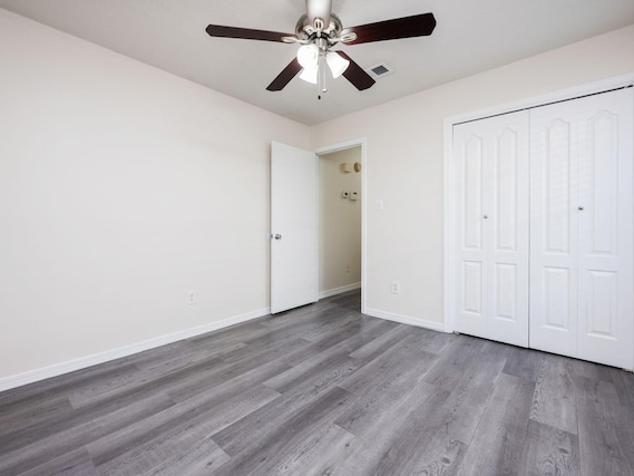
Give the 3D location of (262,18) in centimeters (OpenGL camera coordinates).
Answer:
(-37, 148, -190)

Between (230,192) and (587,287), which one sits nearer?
(587,287)

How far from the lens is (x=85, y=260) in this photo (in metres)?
2.09

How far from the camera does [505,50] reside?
90.9 inches

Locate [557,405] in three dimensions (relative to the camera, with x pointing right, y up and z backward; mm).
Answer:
(1399, -977, -1714)

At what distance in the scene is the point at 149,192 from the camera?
2.44 meters

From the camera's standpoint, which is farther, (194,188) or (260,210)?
(260,210)

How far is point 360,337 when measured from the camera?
273 centimetres

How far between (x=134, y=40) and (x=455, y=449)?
10.8 feet

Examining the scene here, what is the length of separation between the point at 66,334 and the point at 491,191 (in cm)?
365

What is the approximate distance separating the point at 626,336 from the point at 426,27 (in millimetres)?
2512

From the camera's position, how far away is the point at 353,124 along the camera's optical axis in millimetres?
3511

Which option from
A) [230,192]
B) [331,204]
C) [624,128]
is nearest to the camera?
[624,128]

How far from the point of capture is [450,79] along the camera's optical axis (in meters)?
2.75

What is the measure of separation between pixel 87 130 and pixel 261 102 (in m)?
1.70

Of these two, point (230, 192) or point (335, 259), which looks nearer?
point (230, 192)

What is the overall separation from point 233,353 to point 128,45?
2584 mm

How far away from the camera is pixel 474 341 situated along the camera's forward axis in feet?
8.69

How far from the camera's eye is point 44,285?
6.32 feet

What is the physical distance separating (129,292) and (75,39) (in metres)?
1.96

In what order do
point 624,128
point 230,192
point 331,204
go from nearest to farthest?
point 624,128 < point 230,192 < point 331,204

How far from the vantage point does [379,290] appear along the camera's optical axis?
131 inches

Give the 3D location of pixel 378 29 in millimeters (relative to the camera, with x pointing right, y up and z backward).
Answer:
(328, 1134, -1563)
